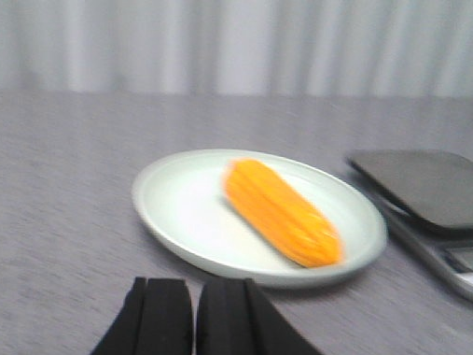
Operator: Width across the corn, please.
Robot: approximately 4 cm
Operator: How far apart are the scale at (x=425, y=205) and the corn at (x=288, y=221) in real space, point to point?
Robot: approximately 13 cm
